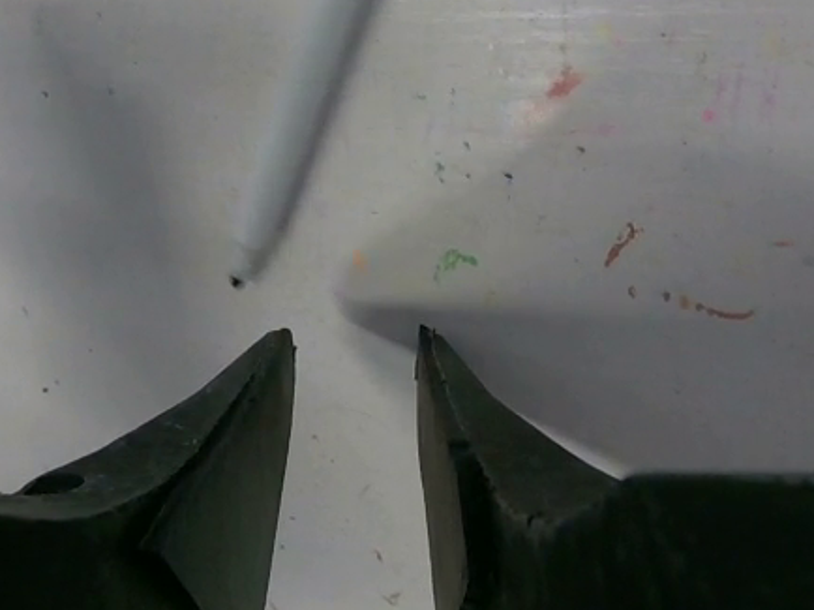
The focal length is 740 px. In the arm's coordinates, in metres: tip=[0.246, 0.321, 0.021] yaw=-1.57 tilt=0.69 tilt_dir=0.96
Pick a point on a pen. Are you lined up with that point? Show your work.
Pen: at (308, 96)
Going straight down, the gripper lands at: (379, 330)
Gap right in the image ~ -0.015 m
Gap up in the image ~ 0.048 m
Image right, in the arm's axes = (cos(yaw), sin(yaw)) = (cos(-1.57), sin(-1.57)) = (0.001, -1.000)
Image up, in the arm's axes = (-sin(yaw), cos(yaw)) = (1.000, 0.001)
Move = gap right * image right + gap up * image up = -0.015 * (0.001, -1.000) + 0.048 * (1.000, 0.001) = (0.048, 0.015) m
New position = tip + move = (0.246, 0.321) + (0.048, 0.015) = (0.294, 0.336) m
Distance to move = sqrt(0.048**2 + 0.015**2) = 0.050 m
Lined up (within 0.02 m)? 0.050 >= 0.02, so no
